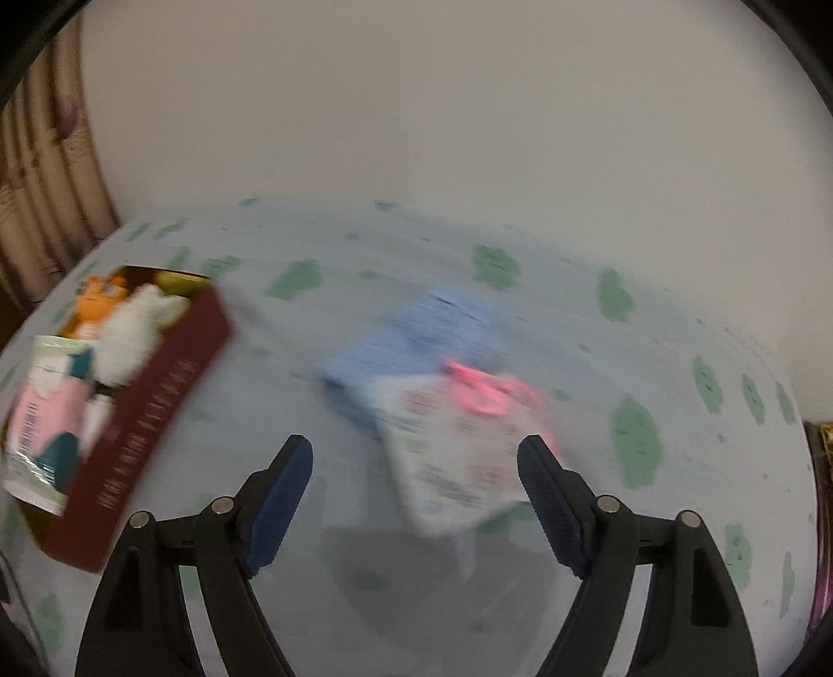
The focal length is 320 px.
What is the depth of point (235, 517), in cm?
6.4
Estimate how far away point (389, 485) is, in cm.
15.9
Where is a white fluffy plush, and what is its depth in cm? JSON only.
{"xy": [151, 306], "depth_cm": 20.0}
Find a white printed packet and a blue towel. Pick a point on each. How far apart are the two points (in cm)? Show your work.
White printed packet: pixel (452, 456), depth ≈ 14.1 cm
Blue towel: pixel (449, 325), depth ≈ 19.2 cm
Difference in the image plane ≈ 6.4 cm
Depth difference = 19.2 - 14.1 = 5.1 cm
Distance = √(difference in the image plane² + depth difference²) = √(6.4² + 5.1²) = 8.2 cm
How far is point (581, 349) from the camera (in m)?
0.22
